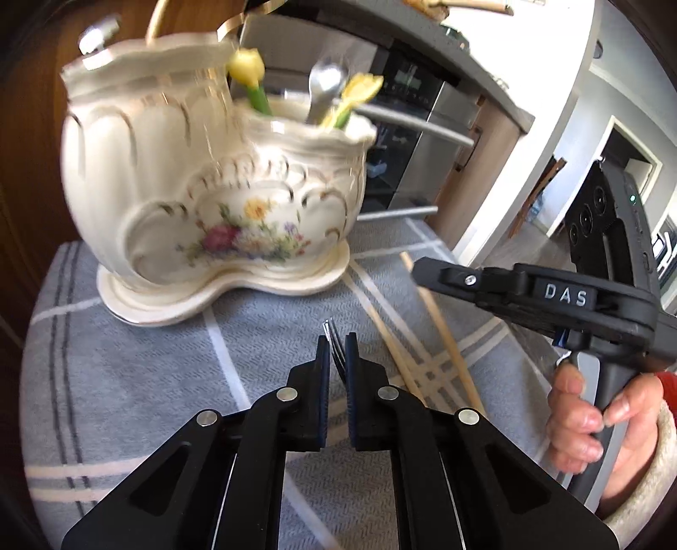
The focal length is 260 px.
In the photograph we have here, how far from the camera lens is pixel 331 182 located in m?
0.116

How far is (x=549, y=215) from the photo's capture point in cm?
252.5

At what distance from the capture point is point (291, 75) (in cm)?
25.3

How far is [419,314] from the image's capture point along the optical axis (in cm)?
20.8

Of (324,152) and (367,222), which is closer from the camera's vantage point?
(324,152)

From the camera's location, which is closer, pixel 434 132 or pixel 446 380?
pixel 446 380

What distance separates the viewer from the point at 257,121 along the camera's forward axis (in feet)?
0.306

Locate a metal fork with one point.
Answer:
(334, 338)

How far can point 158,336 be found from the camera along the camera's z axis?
0.131 m

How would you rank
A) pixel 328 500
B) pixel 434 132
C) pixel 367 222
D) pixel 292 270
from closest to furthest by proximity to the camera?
pixel 328 500
pixel 292 270
pixel 367 222
pixel 434 132

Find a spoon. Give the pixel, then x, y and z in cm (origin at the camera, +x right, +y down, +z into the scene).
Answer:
(323, 88), at (-1.0, -12.3, 13.5)

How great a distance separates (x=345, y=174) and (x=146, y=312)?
0.131 m

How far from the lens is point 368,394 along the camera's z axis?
81 mm

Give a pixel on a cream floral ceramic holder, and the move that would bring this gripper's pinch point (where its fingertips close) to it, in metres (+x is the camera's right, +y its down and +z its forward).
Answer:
(211, 203), offset (-0.054, -0.067, -0.033)

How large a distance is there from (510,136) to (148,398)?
1.099 m

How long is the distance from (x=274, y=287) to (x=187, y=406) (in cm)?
9.0

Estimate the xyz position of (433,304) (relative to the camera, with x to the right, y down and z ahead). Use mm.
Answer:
(85, 22, 221)

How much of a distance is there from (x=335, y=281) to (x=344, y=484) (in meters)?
0.128

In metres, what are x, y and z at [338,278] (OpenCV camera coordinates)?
(0.000, -0.001, 0.178)

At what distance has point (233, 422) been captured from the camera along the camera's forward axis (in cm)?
6.9
